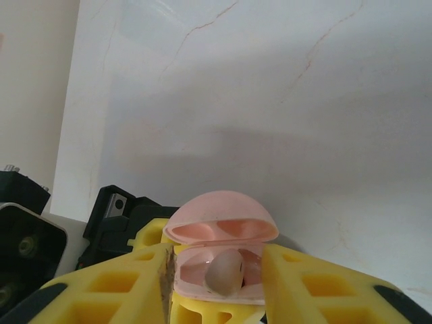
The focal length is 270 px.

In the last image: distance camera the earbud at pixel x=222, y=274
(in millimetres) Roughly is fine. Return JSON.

{"result_mm": 95}

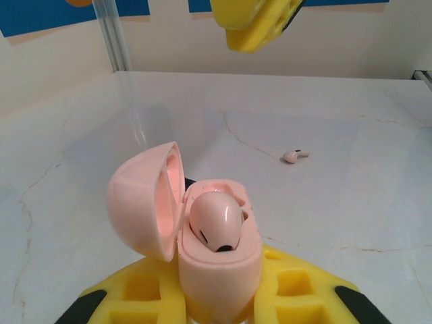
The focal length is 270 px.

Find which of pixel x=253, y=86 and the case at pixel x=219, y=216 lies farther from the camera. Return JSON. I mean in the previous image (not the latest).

{"result": "pixel x=253, y=86"}

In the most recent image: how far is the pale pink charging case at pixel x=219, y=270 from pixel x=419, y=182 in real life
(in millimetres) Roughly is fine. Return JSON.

{"result_mm": 289}

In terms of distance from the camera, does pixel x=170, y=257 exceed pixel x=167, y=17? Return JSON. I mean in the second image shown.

{"result": false}

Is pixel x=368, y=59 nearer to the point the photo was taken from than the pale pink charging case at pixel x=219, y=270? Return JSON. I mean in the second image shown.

{"result": false}

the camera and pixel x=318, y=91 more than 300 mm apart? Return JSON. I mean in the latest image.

{"result": true}

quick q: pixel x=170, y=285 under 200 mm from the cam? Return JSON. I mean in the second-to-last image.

{"result": true}

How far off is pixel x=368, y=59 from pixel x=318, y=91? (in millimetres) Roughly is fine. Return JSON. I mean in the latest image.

{"result_mm": 175}

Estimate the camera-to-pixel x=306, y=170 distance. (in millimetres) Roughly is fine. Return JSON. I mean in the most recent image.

{"result_mm": 293}

